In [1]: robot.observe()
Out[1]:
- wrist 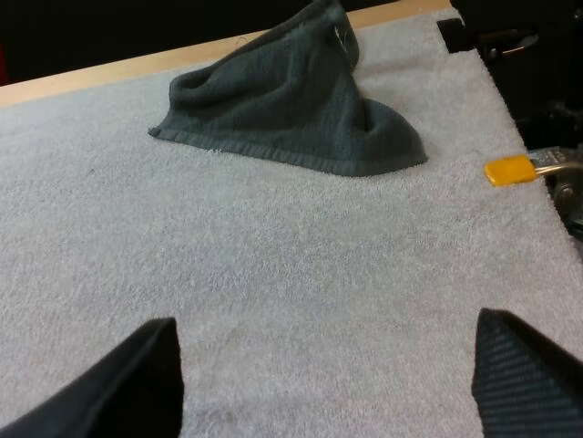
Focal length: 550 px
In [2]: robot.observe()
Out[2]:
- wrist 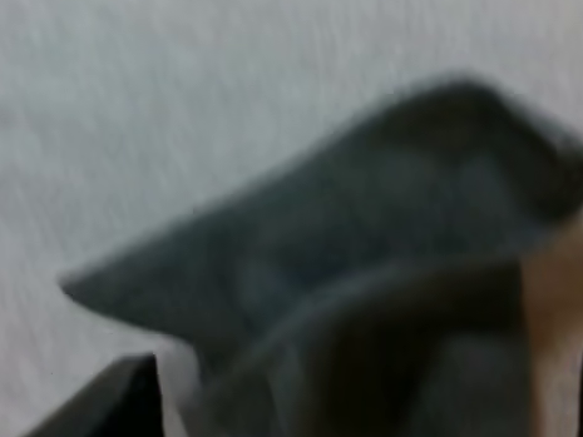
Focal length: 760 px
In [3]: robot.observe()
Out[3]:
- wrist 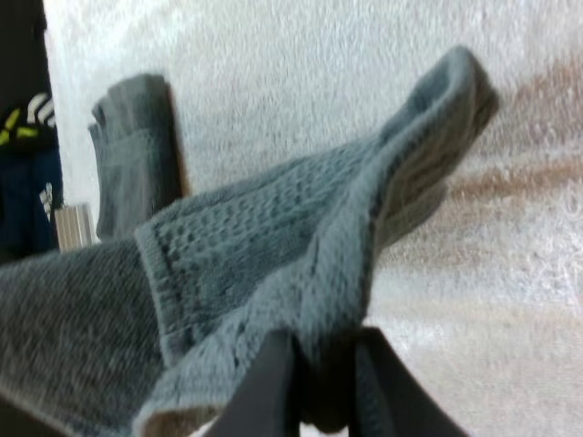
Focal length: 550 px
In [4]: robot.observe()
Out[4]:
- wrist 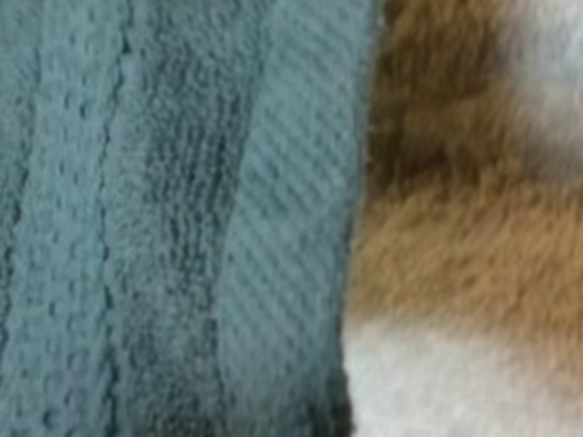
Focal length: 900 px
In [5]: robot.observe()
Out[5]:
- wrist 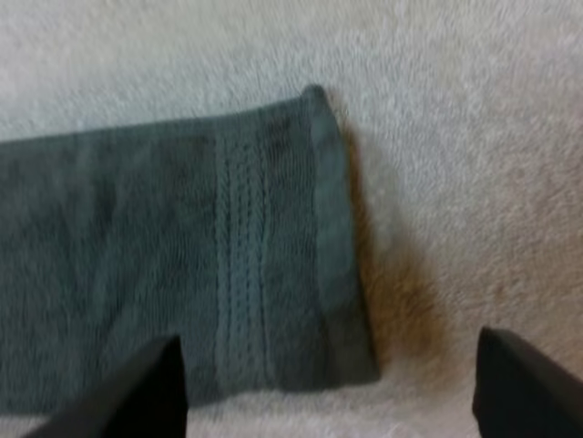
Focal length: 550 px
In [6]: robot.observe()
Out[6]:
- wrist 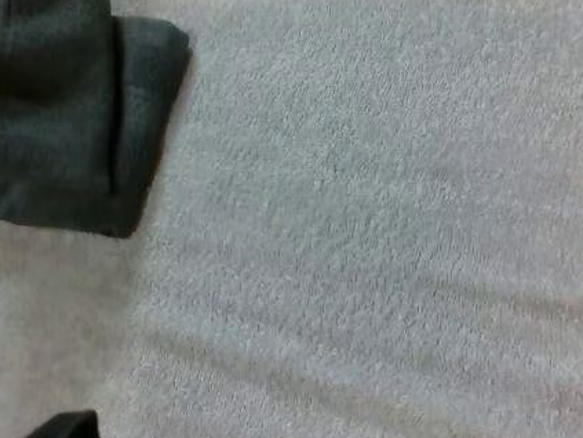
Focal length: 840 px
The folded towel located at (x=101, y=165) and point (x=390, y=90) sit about 19cm from each other.
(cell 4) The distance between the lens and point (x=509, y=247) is 18cm.
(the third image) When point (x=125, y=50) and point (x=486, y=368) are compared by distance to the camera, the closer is point (x=486, y=368).
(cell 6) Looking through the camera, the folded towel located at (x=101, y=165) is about 52cm away.
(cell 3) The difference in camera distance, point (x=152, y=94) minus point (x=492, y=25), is 22cm.
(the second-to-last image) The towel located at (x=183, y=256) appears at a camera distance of 26cm.
